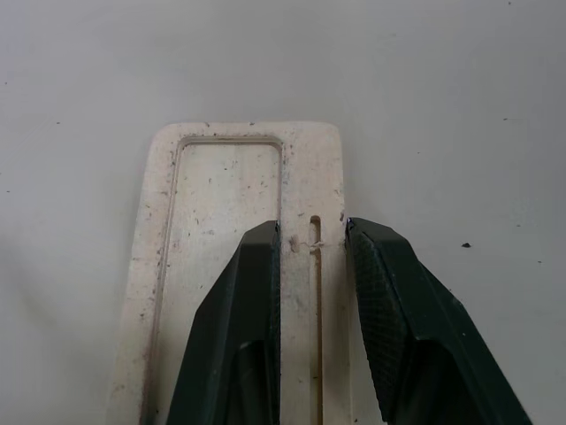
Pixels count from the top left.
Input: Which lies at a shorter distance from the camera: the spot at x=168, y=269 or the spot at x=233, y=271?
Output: The spot at x=233, y=271.
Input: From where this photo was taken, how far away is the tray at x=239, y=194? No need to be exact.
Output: 5 inches.
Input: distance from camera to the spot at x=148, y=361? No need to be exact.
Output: 4 inches.
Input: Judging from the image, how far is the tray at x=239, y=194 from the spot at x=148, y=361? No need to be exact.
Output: 2 inches.
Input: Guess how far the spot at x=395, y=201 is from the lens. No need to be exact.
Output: 4 inches.
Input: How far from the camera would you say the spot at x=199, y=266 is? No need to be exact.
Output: 4 inches.
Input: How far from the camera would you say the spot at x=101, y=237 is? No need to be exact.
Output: 4 inches.
